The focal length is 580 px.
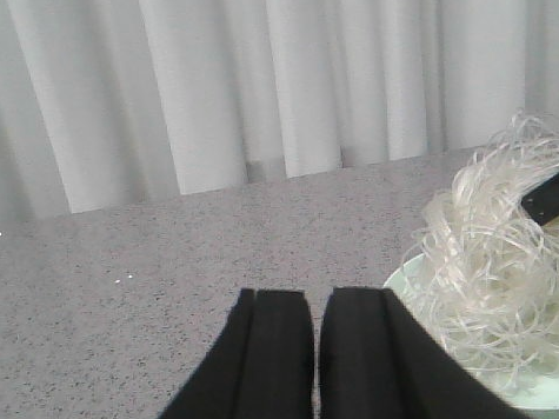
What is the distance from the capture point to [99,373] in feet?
1.417

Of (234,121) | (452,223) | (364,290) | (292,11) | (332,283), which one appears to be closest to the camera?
(364,290)

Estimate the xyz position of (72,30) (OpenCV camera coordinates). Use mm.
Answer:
(-228, -199, 655)

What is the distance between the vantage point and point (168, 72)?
26.16 inches

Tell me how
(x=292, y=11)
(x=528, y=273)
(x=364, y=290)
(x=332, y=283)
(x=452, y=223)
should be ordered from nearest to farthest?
1. (x=364, y=290)
2. (x=528, y=273)
3. (x=452, y=223)
4. (x=332, y=283)
5. (x=292, y=11)

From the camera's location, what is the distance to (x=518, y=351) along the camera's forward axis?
34.6cm

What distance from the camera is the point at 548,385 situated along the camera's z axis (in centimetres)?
34.1

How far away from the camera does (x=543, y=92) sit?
0.726 meters

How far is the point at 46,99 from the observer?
0.666 meters

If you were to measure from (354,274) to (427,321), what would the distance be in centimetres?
12.7

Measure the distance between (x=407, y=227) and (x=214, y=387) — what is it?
0.491 meters

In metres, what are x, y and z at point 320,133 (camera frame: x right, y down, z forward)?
(0.051, -0.094, 0.708)

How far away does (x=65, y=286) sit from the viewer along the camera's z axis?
56.1cm

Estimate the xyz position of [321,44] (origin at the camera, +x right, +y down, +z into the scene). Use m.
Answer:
(0.050, -0.194, 0.671)

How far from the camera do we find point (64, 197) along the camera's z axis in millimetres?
741

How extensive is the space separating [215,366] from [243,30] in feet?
2.083

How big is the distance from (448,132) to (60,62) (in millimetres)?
474

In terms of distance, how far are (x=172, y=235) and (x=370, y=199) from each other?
21.6cm

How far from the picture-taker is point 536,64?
0.706m

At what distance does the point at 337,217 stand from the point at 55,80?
349 millimetres

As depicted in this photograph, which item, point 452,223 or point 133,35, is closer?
point 452,223

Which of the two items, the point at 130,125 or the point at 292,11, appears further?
the point at 130,125

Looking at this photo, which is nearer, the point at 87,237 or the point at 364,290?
the point at 364,290
